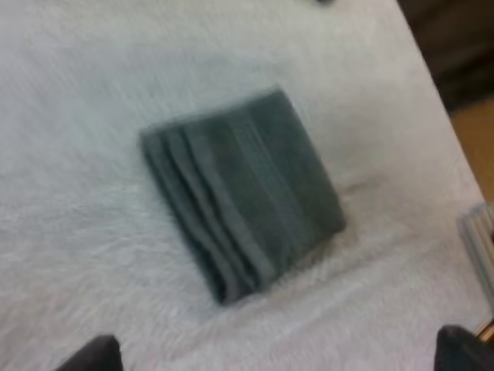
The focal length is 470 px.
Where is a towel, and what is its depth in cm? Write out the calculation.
Pixel: (239, 173)
Opposite edges: (209, 114), (287, 269)
Size in the image = √((287 - 209)² + (269 - 114)²) = 174 px
True size ≈ 13.2 cm
Depth = focal length · true size / size in the image = 470 · 13.2 / 174 = 35.7 cm
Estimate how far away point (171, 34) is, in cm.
36.2
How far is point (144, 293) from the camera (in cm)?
29.0
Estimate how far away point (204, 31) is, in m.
0.383
